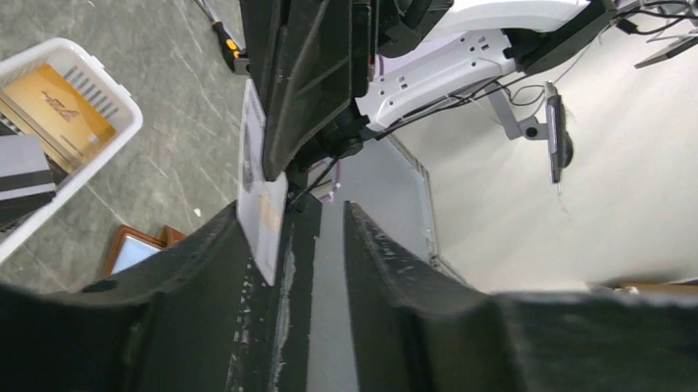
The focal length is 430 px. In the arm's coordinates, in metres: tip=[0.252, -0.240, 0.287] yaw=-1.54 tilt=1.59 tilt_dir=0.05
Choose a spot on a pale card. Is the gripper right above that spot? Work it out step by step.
Pale card: at (258, 189)
Going straight down, the gripper lands at: (4, 355)
Error right in the image: about -0.004 m
Error up in the image: about 0.016 m
Image right, in the arm's axes = (cos(yaw), sin(yaw)) = (cos(-1.54), sin(-1.54)) = (0.031, -1.000)
Image up, in the arm's axes = (-sin(yaw), cos(yaw)) = (1.000, 0.031)
Move = error right * image right + error up * image up = -0.004 * (0.031, -1.000) + 0.016 * (1.000, 0.031) = (0.016, 0.004) m
Goal = tip + move = (0.252, -0.240) + (0.016, 0.004) = (0.268, -0.236) m
Length of the move = sqrt(0.016^2 + 0.004^2) = 0.016 m
Lined up (within 0.02 m)? 0.016 < 0.02, so yes
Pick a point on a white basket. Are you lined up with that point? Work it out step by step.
White basket: at (126, 118)
Going straight down, the gripper lands at: (4, 355)
Error right in the image: about 0.003 m
Error up in the image: about 0.212 m
Image right, in the arm's axes = (cos(yaw), sin(yaw)) = (cos(-1.54), sin(-1.54)) = (0.031, -1.000)
Image up, in the arm's axes = (-sin(yaw), cos(yaw)) = (1.000, 0.031)
Move = error right * image right + error up * image up = 0.003 * (0.031, -1.000) + 0.212 * (1.000, 0.031) = (0.212, 0.004) m
Goal = tip + move = (0.252, -0.240) + (0.212, 0.004) = (0.464, -0.236) m
Length of the move = sqrt(0.212^2 + 0.004^2) = 0.212 m
Lined up (within 0.02 m)? 0.212 >= 0.02, so no
